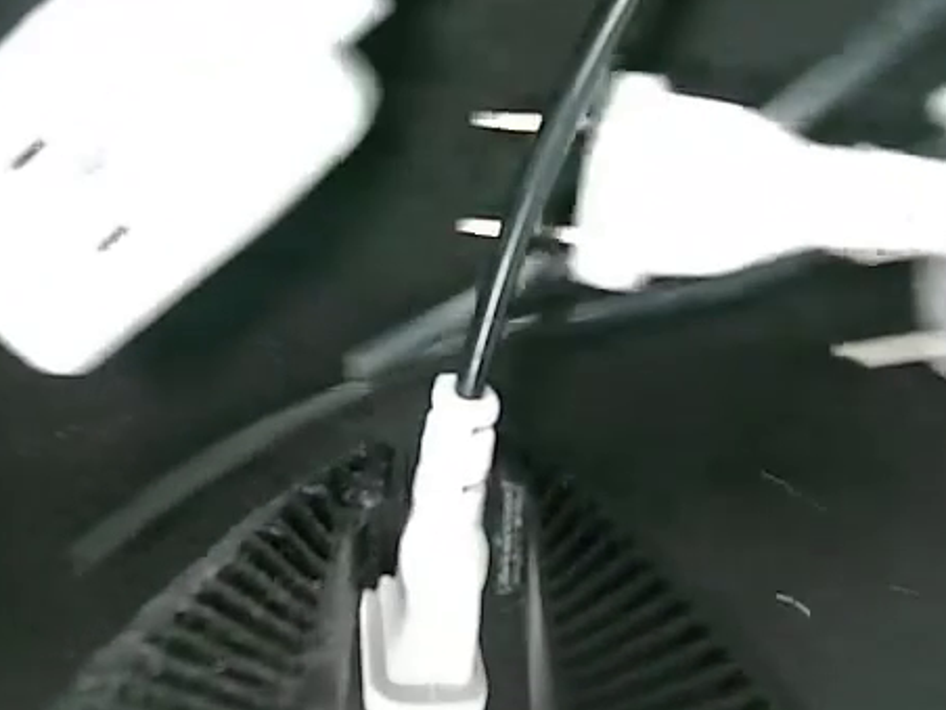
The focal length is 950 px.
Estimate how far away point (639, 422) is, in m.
0.136
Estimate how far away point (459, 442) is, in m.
0.114
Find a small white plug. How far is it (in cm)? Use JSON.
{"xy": [421, 669], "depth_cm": 11.7}
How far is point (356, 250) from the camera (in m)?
0.126
